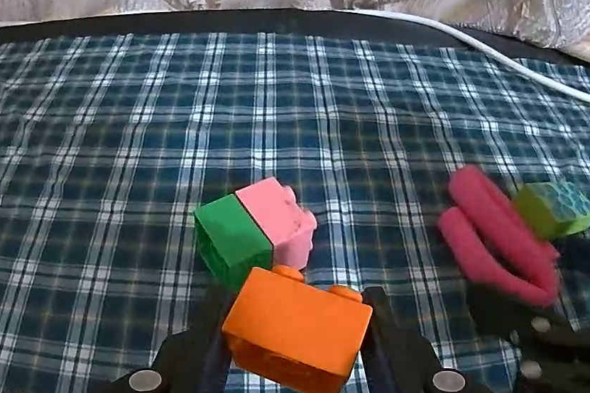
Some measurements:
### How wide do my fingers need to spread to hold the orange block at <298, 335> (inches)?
1.2

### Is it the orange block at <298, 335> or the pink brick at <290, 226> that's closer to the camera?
orange block

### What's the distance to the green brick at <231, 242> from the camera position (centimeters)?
16.6

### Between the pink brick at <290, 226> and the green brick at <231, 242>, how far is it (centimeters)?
2.5

